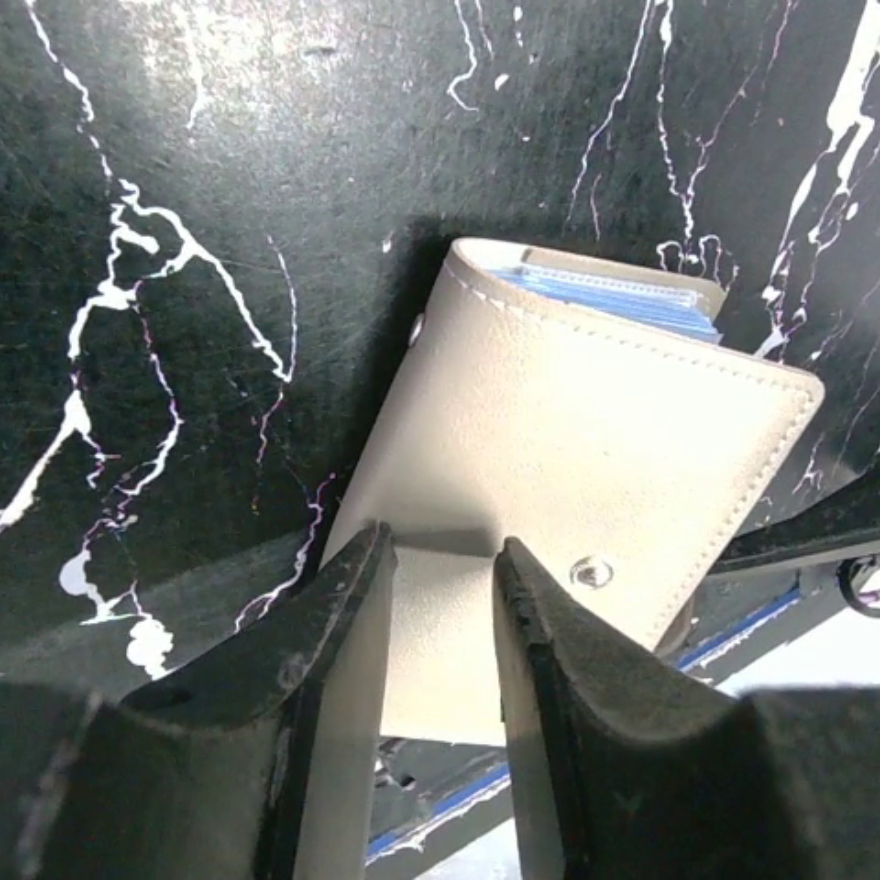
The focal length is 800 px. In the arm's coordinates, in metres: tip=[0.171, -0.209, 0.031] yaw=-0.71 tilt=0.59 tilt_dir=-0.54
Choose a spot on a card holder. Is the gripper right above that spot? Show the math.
Card holder: pixel (589, 435)
Going straight down, the gripper lands at: (435, 542)
Gap right in the image ≈ 0.025 m
Gap up in the image ≈ 0.023 m
Image right, in the arm's axes = (cos(yaw), sin(yaw)) = (cos(-0.71), sin(-0.71)) = (0.758, -0.652)
Image up, in the arm's axes = (-sin(yaw), cos(yaw)) = (0.652, 0.758)
Move = gap right × image right + gap up × image up = 0.025 × (0.758, -0.652) + 0.023 × (0.652, 0.758) = (0.034, 0.001) m
New position = tip + move = (0.171, -0.209) + (0.034, 0.001) = (0.205, -0.208) m
Distance to move = √(0.034² + 0.001²) = 0.034 m
Lined up (within 0.02 m)? 0.034 ≥ 0.02, so no
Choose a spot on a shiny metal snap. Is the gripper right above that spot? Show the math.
Shiny metal snap: pixel (589, 572)
Going straight down, the gripper lands at: (435, 542)
Gap right in the image ≈ 0.026 m
Gap up in the image ≈ -0.010 m
Image right, in the arm's axes = (cos(yaw), sin(yaw)) = (cos(-0.71), sin(-0.71)) = (0.758, -0.652)
Image up, in the arm's axes = (-sin(yaw), cos(yaw)) = (0.652, 0.758)
Move = gap right × image right + gap up × image up = 0.026 × (0.758, -0.652) + (-0.010) × (0.652, 0.758) = (0.013, -0.025) m
New position = tip + move = (0.171, -0.209) + (0.013, -0.025) = (0.184, -0.234) m
Distance to move = √(0.013² + (-0.025)²) = 0.028 m
Lined up (within 0.02 m)? 0.028 ≥ 0.02, so no
